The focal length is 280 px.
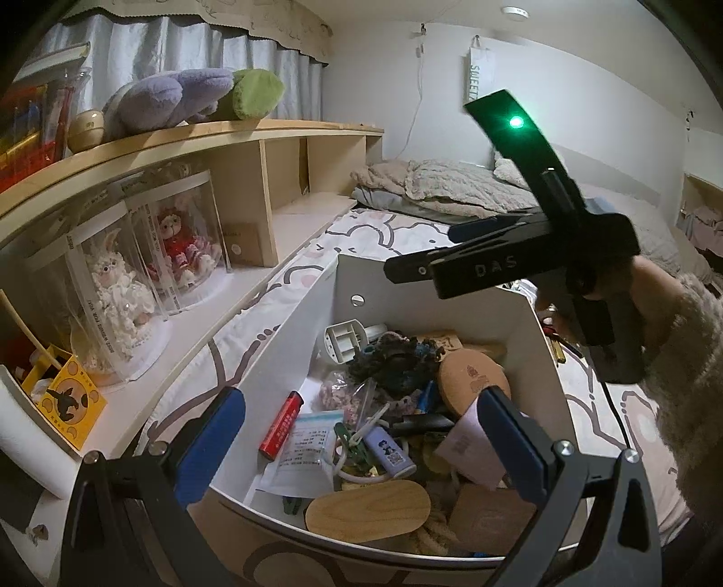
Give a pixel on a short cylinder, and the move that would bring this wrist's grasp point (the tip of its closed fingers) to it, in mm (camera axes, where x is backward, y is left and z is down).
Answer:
[346,341], offset (-215, 15, 5)

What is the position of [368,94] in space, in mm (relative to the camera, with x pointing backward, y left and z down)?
(-1068, -49, -1061)

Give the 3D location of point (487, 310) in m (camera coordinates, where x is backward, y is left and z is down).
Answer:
(-0.340, -0.171, 0.001)

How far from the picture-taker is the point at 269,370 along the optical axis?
0.724ft

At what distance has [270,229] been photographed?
1.563 feet

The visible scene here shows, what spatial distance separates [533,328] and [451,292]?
0.22 m

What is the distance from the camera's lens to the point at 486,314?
1.130 ft

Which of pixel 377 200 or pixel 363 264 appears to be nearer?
pixel 363 264

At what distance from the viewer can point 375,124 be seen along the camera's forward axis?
45.60 inches

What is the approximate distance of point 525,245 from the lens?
0.11 meters

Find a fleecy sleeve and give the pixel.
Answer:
(687,361)

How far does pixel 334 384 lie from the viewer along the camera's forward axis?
0.961ft

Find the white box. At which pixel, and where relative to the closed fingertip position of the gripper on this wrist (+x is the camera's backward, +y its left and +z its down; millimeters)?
(520,316), offset (-191, -213, -25)

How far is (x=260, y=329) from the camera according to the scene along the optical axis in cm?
39.3

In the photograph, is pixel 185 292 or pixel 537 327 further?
pixel 185 292

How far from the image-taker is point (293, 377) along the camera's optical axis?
280mm

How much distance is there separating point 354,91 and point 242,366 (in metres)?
1.38

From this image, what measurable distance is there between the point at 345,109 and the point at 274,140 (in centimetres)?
61.5

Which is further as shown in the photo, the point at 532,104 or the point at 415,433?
the point at 532,104

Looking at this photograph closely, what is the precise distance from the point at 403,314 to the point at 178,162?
0.41m
